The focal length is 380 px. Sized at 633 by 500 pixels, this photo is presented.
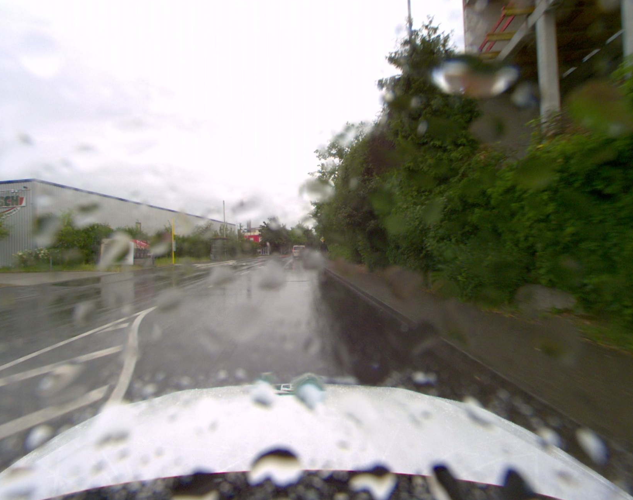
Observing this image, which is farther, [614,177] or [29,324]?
[29,324]

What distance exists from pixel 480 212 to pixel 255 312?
560 cm

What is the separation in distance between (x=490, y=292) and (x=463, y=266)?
718 millimetres

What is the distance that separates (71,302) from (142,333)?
2057cm

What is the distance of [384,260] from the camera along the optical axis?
16880 millimetres

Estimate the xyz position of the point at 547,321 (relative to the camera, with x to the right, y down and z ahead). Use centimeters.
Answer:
(358, 111, 626)

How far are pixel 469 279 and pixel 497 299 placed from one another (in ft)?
2.25

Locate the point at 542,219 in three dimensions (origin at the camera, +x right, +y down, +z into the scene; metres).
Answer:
(3.81, -0.52, 6.75)

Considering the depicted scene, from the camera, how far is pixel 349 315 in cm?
808

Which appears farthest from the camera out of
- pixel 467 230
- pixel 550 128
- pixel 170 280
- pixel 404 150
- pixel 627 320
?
pixel 170 280

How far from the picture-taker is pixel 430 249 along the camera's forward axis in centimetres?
1018

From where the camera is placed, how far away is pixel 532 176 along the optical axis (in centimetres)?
654

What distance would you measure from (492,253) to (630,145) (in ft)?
11.3

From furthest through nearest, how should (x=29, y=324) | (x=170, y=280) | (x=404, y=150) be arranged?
1. (x=170, y=280)
2. (x=29, y=324)
3. (x=404, y=150)

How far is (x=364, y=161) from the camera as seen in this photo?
18.6 metres

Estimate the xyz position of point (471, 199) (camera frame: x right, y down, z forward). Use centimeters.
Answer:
(370, -122, 942)

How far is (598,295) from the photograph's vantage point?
19.0 ft

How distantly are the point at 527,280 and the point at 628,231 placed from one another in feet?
8.24

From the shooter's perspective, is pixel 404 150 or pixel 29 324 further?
pixel 29 324

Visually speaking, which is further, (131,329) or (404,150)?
(404,150)

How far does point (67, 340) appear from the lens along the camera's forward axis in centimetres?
566

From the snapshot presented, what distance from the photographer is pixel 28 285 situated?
13965mm

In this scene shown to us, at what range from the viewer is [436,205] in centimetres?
990
